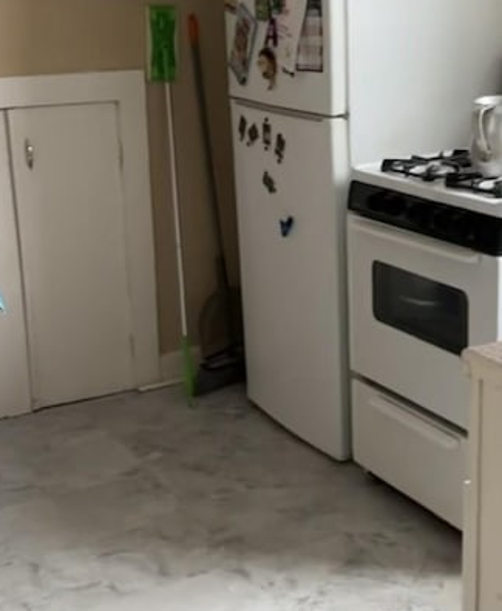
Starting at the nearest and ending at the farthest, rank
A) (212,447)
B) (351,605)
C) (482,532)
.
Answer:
(482,532)
(351,605)
(212,447)

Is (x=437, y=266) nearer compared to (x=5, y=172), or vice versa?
(x=437, y=266)

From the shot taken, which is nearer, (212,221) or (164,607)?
(164,607)

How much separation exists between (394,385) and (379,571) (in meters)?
0.48

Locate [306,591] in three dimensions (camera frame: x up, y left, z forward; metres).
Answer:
(-0.68, -0.13, 2.65)

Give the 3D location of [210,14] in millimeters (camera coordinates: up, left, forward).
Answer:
(1002, 140, 3605)

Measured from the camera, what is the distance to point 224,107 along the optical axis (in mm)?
3688

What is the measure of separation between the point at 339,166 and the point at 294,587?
109 centimetres

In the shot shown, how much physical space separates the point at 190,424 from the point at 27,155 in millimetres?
1027

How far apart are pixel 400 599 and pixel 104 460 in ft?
3.64

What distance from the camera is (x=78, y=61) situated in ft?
11.3

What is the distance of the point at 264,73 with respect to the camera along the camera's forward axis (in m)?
3.10

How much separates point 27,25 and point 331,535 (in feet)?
5.99

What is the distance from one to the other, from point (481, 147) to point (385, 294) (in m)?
0.48

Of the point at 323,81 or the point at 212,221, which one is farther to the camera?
the point at 212,221

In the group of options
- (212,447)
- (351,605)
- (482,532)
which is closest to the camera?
(482,532)

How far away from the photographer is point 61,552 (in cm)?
285

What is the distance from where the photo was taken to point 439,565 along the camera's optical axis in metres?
2.72

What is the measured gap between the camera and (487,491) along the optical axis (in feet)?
5.27

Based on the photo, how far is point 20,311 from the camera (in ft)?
11.8

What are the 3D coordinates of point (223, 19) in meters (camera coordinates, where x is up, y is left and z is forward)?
(0.99, 0.10, 3.63)

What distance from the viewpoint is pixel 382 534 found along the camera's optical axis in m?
2.86

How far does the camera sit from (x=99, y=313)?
372 centimetres
